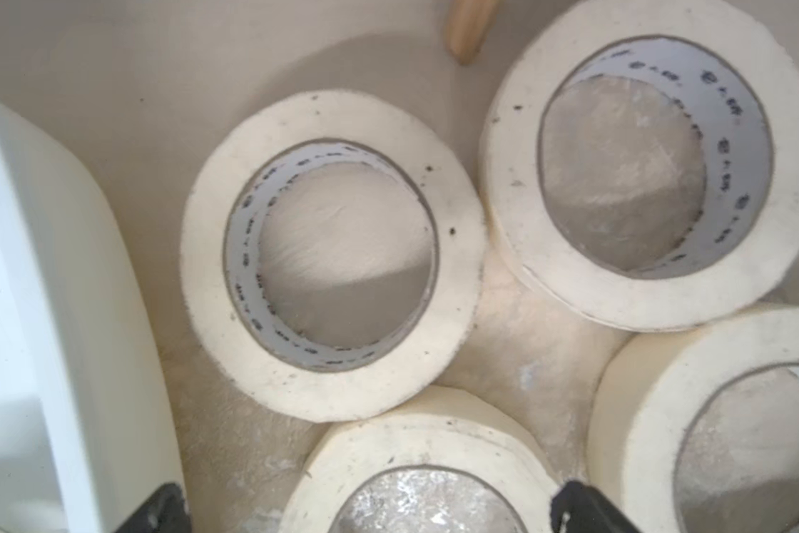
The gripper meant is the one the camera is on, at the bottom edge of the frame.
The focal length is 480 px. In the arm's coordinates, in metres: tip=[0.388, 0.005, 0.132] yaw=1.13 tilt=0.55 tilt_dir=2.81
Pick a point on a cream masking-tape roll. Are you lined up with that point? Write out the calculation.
Cream masking-tape roll: at (445, 431)
Where the gripper would land: (396, 414)
Gap right in the image ≈ 0.018 m
Gap up in the image ≈ -0.006 m
Image right, in the arm's axes = (cos(yaw), sin(yaw)) = (cos(1.13), sin(1.13)) = (0.427, 0.904)
Image up, in the arm's axes = (-sin(yaw), cos(yaw)) = (-0.904, 0.427)
Move = gap right × image right + gap up × image up = 0.018 × (0.427, 0.904) + (-0.006) × (-0.904, 0.427) = (0.013, 0.014) m
Target = tip + move = (0.388, 0.005) + (0.013, 0.014) = (0.401, 0.019) m
Length of the move = √(0.013² + 0.014²) = 0.019 m
Lined up (within 0.02 m)? 0.019 < 0.02, so yes
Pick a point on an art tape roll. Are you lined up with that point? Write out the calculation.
Art tape roll: at (673, 38)
Where the gripper would land: (396, 414)
Gap right in the image ≈ 0.100 m
Gap up in the image ≈ 0.127 m
Image right, in the arm's axes = (cos(yaw), sin(yaw)) = (cos(1.13), sin(1.13)) = (0.427, 0.904)
Image up, in the arm's axes = (-sin(yaw), cos(yaw)) = (-0.904, 0.427)
Move = gap right × image right + gap up × image up = 0.100 × (0.427, 0.904) + 0.127 × (-0.904, 0.427) = (-0.072, 0.145) m
Target = tip + move = (0.388, 0.005) + (-0.072, 0.145) = (0.316, 0.150) m
Length of the move = √((-0.072)² + 0.145²) = 0.162 m
Lined up (within 0.02 m)? 0.162 ≥ 0.02, so no
